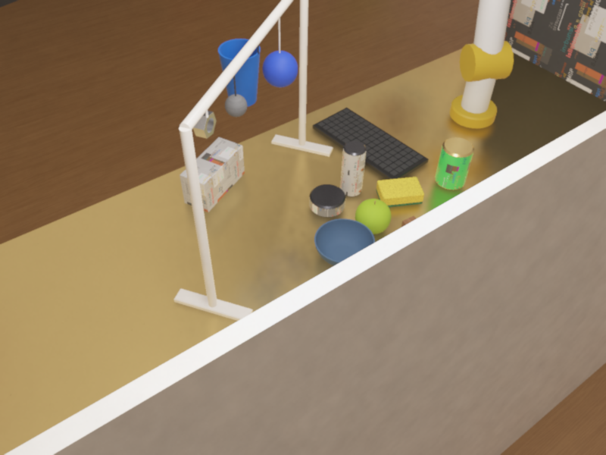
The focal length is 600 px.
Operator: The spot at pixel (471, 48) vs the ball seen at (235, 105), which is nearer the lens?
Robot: The ball seen at (235, 105) is closer.
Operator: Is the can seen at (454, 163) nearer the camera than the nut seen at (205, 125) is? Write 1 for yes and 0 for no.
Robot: 0
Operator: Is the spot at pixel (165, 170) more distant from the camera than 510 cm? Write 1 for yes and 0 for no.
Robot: 0
